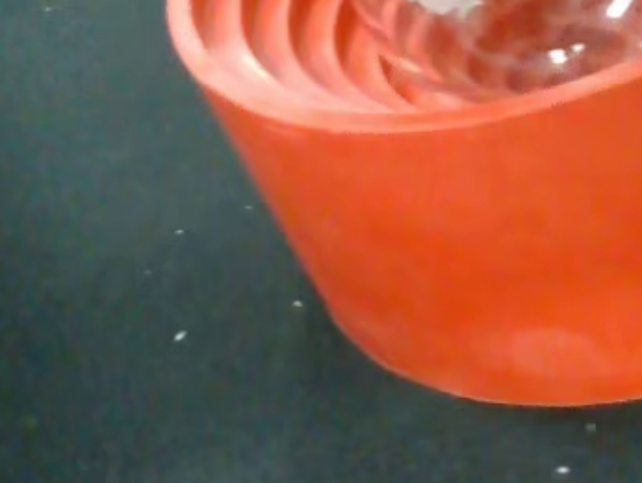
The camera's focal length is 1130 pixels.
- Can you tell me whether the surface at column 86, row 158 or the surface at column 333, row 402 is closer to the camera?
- the surface at column 333, row 402
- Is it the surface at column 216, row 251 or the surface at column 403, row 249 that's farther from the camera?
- the surface at column 216, row 251
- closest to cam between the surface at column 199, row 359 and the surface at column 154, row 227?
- the surface at column 199, row 359
